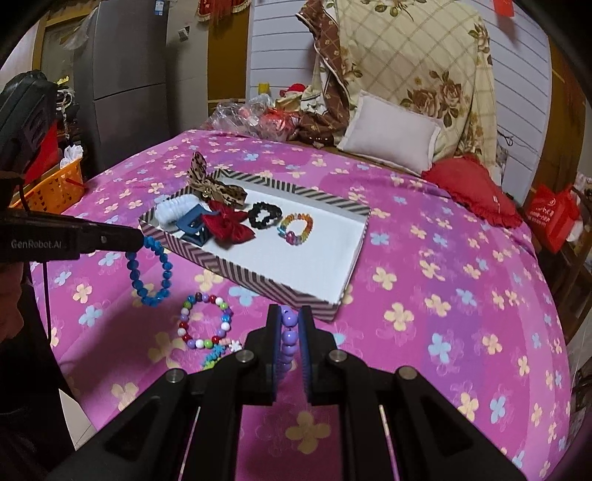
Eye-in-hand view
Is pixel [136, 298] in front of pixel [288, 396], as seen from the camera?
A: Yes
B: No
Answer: B
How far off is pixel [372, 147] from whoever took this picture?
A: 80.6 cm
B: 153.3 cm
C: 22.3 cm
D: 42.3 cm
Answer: A
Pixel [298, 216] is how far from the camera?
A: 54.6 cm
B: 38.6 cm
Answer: B
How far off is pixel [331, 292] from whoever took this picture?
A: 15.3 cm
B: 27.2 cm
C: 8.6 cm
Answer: B
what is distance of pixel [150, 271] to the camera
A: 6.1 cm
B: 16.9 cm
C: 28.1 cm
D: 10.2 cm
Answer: C
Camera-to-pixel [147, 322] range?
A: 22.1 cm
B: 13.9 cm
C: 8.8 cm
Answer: A
